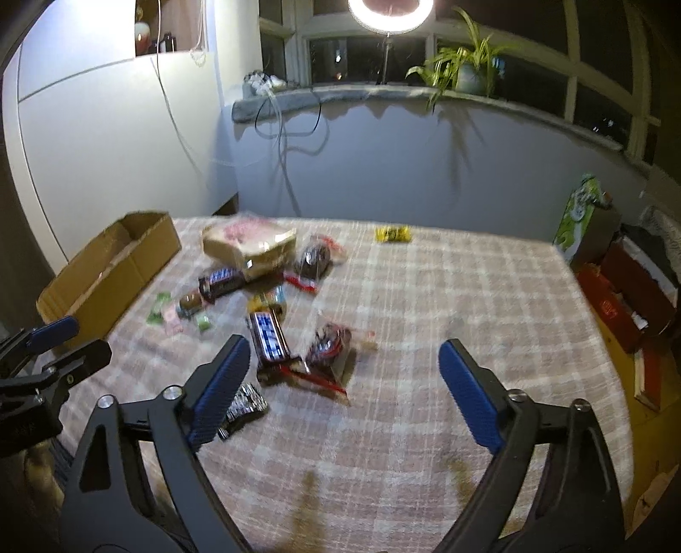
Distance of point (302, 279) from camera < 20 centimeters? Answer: no
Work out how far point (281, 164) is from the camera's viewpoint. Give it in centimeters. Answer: It's 75.1 centimeters away.
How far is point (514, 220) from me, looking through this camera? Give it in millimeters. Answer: Estimated at 685 millimeters.
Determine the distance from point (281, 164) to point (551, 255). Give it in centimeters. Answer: 73.8 centimeters or so.
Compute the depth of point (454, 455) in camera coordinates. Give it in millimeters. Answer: The depth is 140 millimeters.
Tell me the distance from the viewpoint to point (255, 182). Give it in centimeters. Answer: Around 80.8 centimeters.
